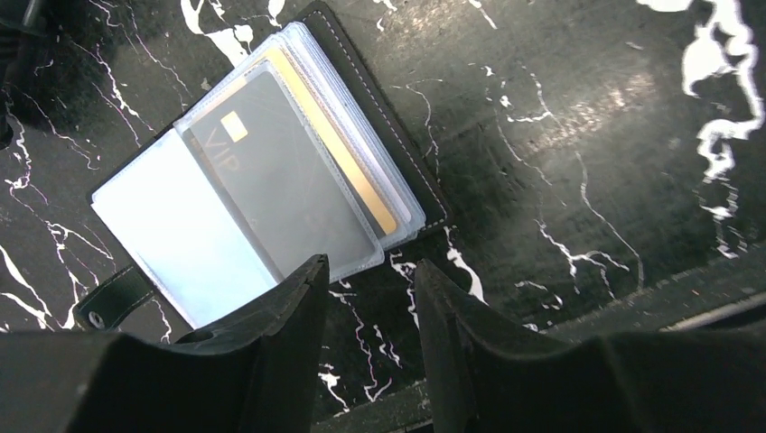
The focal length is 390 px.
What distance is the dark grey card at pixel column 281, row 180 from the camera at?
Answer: Maybe 166 mm.
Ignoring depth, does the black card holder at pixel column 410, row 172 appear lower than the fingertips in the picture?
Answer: No.
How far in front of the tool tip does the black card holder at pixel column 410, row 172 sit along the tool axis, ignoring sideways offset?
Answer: Roughly 37 mm ahead of the tips.
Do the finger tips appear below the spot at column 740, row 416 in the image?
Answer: No.
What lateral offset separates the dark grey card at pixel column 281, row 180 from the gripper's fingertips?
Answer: Maybe 38 mm to the left.
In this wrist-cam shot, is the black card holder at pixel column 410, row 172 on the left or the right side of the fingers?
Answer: That's right.
